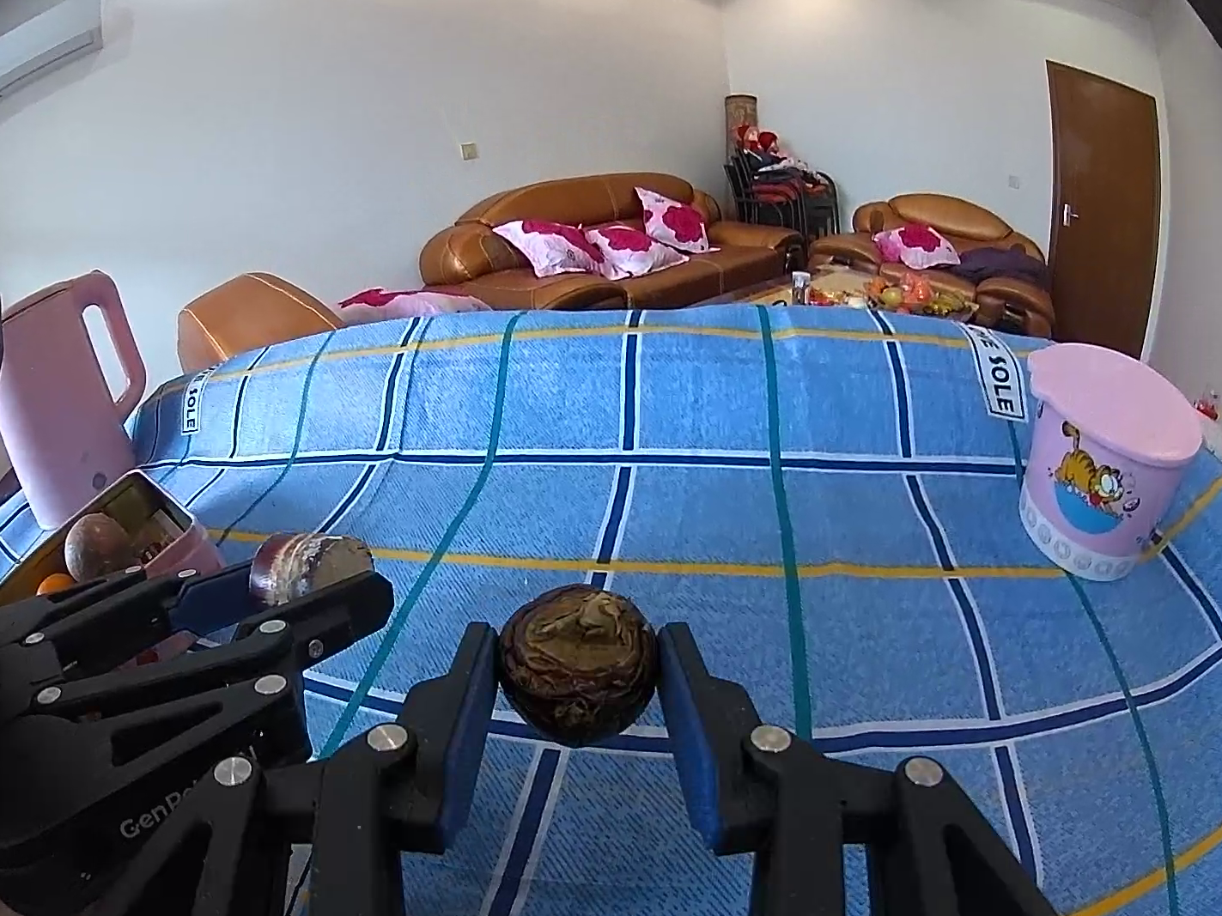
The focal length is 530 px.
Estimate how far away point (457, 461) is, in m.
0.300
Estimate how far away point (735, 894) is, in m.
0.106
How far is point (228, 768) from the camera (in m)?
0.061
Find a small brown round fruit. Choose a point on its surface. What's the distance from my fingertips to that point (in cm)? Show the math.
Where the fingertips would meet: pixel (576, 645), depth ≈ 12.9 cm
Small brown round fruit: pixel (574, 654), depth ≈ 10.8 cm
Ahead = object depth − fingertip depth = 10.8 − 12.9 = -2.1 cm
Right of the fingertips ≈ -0.1 cm
Down from the fingertips ≈ -0.4 cm
Straight-line distance = √(ahead² + right² + down²) = √((-2.1)² + (-0.1)² + (-0.4)²) = 2.1 cm
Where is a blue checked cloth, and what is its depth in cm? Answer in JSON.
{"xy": [889, 612], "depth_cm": 17.5}
